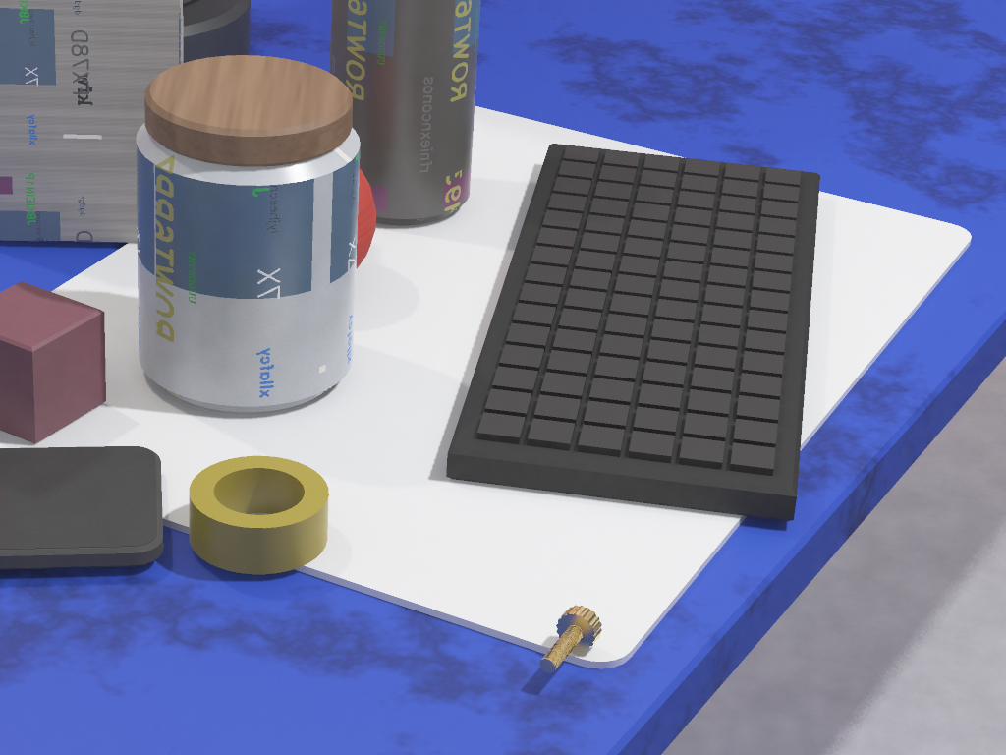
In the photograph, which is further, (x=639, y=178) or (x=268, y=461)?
(x=639, y=178)

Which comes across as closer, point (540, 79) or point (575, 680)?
point (575, 680)

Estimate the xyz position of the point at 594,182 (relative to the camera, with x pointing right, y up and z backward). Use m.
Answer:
(0.043, 0.090, -1.133)

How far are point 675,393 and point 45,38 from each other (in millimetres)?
309

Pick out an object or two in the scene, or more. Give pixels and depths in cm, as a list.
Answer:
- jar (247, 232): 90.9 cm
- block (48, 361): 91.1 cm

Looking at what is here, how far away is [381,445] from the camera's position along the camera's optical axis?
93.6cm

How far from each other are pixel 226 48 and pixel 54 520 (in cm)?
44.8

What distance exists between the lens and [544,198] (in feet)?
3.654

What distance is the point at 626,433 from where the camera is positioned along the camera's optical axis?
36.51 inches

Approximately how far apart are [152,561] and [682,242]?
320 millimetres

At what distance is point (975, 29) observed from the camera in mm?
1396

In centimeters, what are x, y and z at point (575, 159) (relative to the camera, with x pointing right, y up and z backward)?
(3.4, 10.2, -114.7)

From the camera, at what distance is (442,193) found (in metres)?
1.105

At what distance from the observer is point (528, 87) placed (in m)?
1.278

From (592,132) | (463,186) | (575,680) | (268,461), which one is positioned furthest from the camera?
(592,132)

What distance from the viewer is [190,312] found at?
0.929 m

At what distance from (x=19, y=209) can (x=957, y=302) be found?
414 mm

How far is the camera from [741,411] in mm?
942
